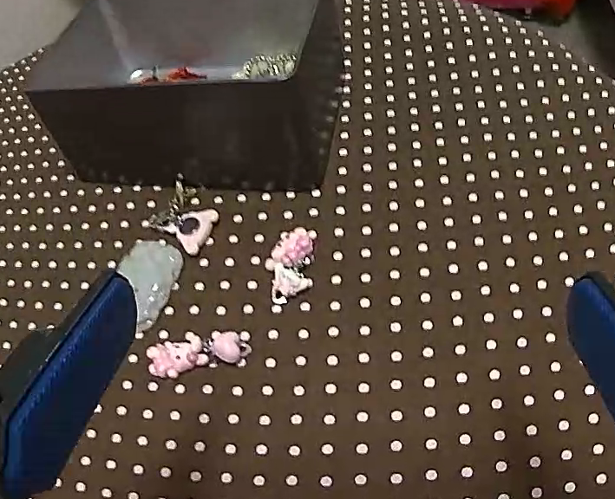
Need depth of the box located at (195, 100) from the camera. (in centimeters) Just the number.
21.4
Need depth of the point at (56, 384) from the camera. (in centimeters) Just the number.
8.0
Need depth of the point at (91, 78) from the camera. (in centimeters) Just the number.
28.3
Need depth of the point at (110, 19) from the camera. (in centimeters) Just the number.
28.9
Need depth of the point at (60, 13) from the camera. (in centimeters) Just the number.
104.2
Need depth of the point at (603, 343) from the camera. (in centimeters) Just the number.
9.1
